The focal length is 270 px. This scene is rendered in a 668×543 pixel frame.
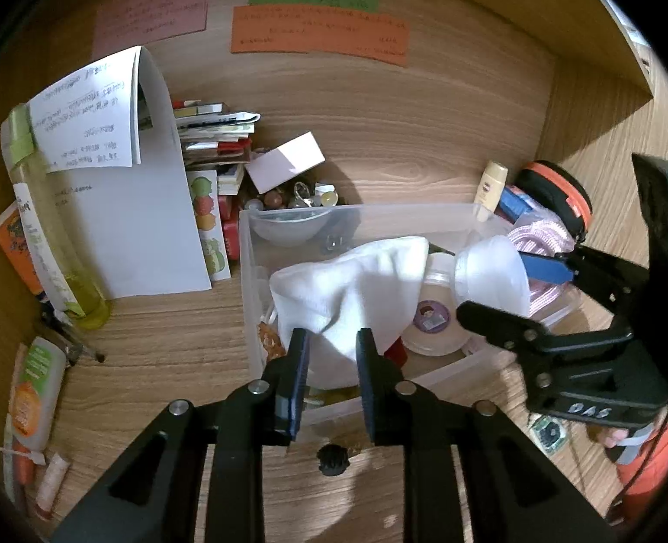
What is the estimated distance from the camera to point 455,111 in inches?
11.76

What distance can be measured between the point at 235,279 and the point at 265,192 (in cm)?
9.0

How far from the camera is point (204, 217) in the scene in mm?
205

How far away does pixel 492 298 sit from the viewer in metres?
0.138

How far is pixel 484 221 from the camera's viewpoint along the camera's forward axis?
0.847 feet

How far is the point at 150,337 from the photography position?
185 mm

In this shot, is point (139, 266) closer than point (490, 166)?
Yes

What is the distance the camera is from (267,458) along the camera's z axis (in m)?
0.133

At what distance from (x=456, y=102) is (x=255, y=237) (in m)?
0.325

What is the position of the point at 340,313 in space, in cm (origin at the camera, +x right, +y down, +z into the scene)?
(0.3, 1.9, 12.2)

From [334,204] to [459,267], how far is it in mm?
154

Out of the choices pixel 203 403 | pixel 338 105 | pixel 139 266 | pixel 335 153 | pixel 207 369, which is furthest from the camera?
pixel 335 153

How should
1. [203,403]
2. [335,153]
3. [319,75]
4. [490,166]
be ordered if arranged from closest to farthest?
1. [203,403]
2. [319,75]
3. [335,153]
4. [490,166]

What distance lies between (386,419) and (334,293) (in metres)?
0.059

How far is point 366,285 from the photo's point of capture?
0.408ft

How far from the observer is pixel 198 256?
0.212 m

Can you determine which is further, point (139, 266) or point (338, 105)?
point (338, 105)

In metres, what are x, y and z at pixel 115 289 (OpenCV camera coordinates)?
(-0.223, 0.019, 0.204)

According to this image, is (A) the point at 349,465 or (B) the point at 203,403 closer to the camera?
(A) the point at 349,465

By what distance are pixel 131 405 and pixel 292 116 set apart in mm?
324

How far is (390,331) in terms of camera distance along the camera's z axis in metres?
0.140

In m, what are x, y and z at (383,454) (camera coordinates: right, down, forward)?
(0.032, 0.118, 0.141)

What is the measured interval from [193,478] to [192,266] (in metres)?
0.200
